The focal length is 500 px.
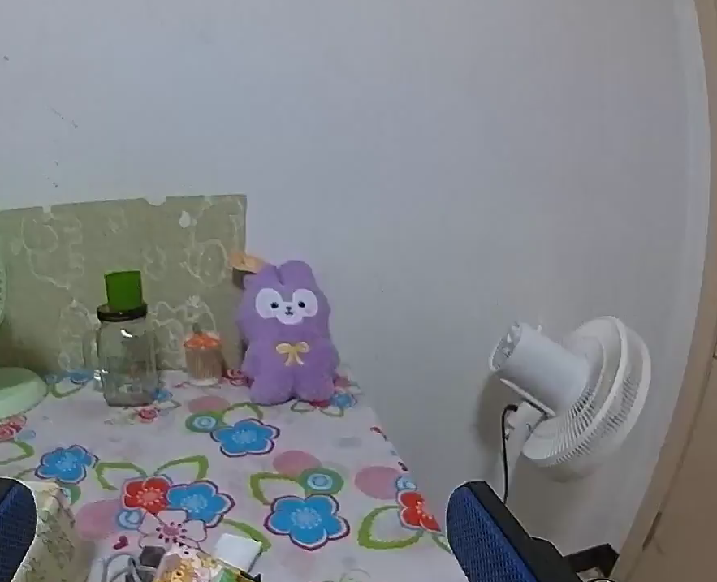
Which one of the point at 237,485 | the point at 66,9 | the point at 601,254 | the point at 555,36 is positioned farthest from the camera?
the point at 601,254

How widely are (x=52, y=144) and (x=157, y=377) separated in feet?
1.32

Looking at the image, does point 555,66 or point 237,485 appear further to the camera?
point 555,66

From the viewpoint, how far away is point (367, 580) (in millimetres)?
366

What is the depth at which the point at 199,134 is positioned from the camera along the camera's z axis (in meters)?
0.71

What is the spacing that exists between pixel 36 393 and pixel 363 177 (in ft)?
2.00

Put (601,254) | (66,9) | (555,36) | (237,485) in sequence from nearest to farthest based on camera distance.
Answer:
(237,485)
(66,9)
(555,36)
(601,254)

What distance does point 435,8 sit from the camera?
75.1 centimetres

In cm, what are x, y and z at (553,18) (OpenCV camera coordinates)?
(39.9, -51.6, 80.5)

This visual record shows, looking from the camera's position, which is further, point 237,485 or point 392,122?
point 392,122

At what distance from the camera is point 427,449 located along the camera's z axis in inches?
37.08

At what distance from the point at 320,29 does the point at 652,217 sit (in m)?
0.78

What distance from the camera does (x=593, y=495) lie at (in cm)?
113.2

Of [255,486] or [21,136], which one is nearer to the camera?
[255,486]

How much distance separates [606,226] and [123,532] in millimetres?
978

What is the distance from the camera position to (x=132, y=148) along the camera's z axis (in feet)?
2.25

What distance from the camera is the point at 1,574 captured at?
0.07 m

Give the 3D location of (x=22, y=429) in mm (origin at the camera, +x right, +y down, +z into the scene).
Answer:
(-435, 179, 529)

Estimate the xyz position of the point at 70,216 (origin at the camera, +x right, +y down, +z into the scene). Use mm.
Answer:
(-440, -127, 680)

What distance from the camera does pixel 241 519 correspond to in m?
0.43

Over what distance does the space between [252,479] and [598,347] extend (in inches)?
23.44

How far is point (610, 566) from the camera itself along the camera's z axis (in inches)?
47.06

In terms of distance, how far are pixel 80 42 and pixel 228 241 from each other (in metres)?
0.41
